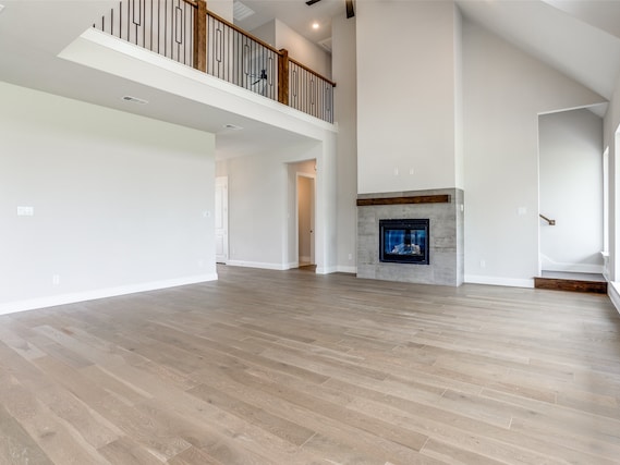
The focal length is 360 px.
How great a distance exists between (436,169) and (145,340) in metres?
5.00

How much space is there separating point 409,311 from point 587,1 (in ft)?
12.1

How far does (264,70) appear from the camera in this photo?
24.0ft

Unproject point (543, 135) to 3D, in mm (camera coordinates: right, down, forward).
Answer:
(4355, -1808, 6584)

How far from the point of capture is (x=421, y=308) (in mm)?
4235

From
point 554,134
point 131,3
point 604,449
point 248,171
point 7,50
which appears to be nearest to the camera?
point 604,449

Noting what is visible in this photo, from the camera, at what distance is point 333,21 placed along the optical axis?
7.70 meters

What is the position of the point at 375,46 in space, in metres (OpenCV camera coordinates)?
(1.22, -3.47, 6.61)

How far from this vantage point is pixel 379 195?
655 cm

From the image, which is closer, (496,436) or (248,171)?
(496,436)

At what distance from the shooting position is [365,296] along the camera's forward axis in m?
4.95

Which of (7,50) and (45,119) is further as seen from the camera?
(45,119)

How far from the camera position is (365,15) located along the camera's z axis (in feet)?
22.0

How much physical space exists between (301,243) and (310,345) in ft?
21.6

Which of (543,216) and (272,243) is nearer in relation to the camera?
(543,216)

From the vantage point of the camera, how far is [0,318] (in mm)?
3866

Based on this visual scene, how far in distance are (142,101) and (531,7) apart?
16.2 feet

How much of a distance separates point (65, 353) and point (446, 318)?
3511 millimetres

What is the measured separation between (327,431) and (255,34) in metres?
8.96

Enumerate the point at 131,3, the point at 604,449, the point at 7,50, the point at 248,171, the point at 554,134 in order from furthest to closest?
the point at 248,171, the point at 554,134, the point at 131,3, the point at 7,50, the point at 604,449

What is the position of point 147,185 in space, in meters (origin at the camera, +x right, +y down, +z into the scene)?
(-2.50, -0.72, 5.51)

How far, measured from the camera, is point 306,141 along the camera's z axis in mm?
7263

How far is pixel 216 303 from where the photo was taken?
4525 millimetres
